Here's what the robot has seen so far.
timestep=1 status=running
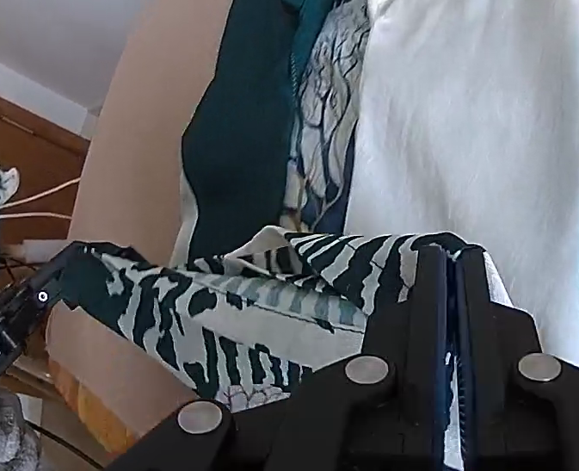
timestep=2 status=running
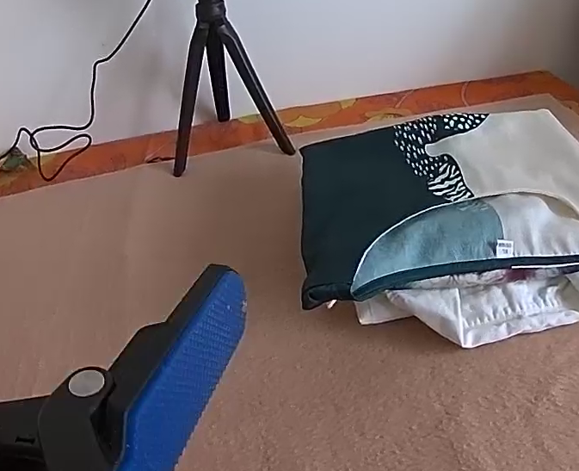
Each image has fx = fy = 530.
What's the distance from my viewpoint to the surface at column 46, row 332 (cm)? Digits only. 40.1
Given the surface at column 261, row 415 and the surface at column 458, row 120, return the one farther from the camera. surface at column 458, row 120
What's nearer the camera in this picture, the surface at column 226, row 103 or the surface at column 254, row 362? surface at column 254, row 362
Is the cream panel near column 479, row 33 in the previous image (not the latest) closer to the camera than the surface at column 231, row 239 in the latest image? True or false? true
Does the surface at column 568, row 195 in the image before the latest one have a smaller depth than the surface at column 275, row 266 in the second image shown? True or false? true
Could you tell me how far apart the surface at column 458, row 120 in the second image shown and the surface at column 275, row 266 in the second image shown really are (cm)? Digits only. 21.5
